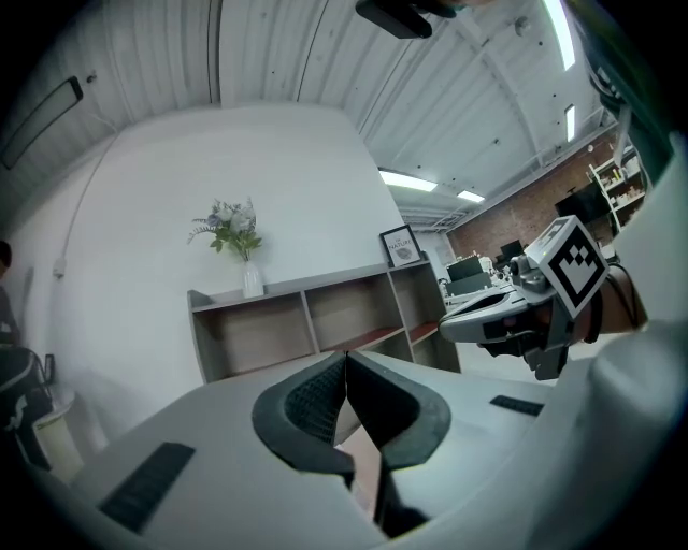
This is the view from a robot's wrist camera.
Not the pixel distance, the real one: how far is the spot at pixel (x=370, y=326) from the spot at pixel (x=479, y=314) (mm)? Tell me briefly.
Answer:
Best guess: 537 mm.
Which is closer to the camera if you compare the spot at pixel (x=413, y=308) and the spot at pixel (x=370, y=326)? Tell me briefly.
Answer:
Should be the spot at pixel (x=370, y=326).
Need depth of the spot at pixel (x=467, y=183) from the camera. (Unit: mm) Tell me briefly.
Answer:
3125 mm.
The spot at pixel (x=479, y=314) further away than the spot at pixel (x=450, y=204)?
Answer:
no
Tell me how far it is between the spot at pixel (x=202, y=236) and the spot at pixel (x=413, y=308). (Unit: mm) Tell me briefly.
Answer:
Around 976 mm.
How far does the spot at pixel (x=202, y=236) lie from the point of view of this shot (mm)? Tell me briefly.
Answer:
Roughly 507 mm.
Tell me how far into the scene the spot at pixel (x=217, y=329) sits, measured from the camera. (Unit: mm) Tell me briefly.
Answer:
Around 444 mm.
